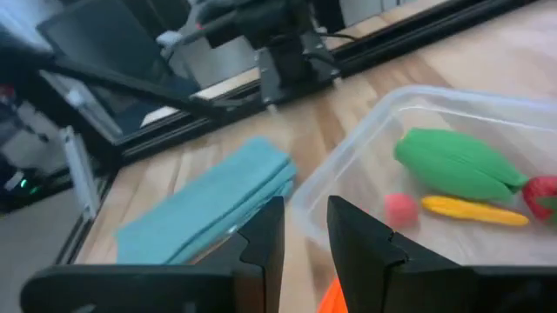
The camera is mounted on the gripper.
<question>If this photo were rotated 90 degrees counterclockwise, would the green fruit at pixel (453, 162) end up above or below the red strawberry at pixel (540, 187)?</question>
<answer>below</answer>
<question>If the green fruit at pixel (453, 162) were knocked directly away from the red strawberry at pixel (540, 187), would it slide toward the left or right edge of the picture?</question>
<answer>left</answer>
